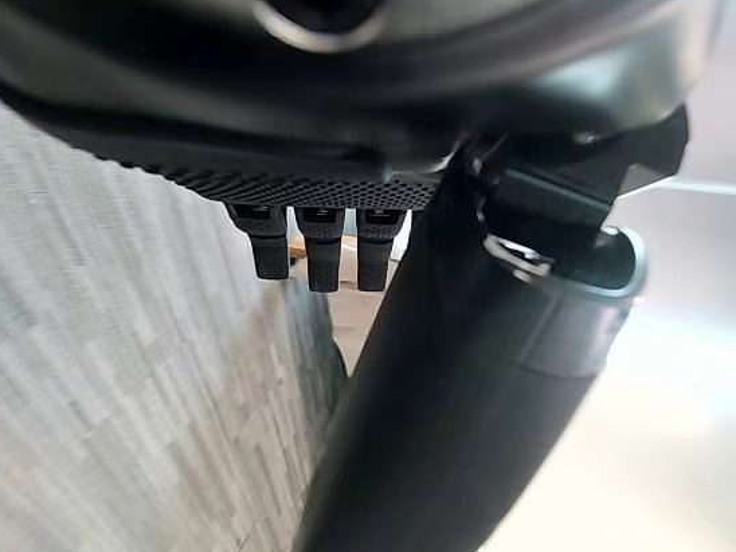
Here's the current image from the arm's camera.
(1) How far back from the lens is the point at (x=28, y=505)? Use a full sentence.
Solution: The distance from the camera to the point at (x=28, y=505) is 66.3 centimetres.
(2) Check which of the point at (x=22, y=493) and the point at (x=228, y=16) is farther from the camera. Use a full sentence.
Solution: Comparing the point at (x=22, y=493) with the point at (x=228, y=16), the object at greater depth is the point at (x=22, y=493).
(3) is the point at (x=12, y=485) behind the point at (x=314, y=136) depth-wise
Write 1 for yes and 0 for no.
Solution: 1
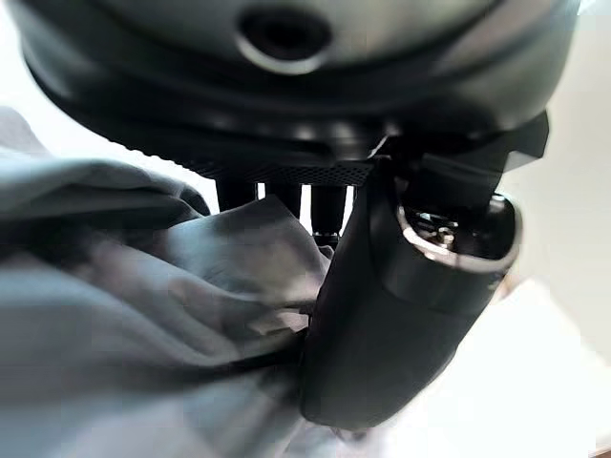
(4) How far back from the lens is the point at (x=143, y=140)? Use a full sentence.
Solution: The distance from the camera to the point at (x=143, y=140) is 6.4 centimetres.
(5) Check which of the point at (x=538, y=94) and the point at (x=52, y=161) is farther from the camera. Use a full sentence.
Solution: Comparing the point at (x=538, y=94) with the point at (x=52, y=161), the object at greater depth is the point at (x=52, y=161).
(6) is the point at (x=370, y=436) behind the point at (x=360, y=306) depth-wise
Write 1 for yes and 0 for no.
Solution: 1
